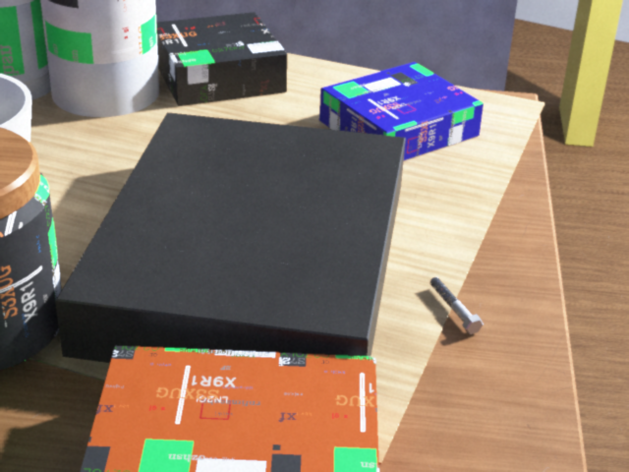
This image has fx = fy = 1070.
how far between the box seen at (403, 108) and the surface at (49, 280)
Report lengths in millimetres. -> About 287 millimetres
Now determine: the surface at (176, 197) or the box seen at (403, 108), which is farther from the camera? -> The box seen at (403, 108)
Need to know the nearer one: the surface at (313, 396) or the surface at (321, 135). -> The surface at (313, 396)
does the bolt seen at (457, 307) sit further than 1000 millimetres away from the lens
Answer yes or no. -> No
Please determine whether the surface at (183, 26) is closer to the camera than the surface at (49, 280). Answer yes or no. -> No
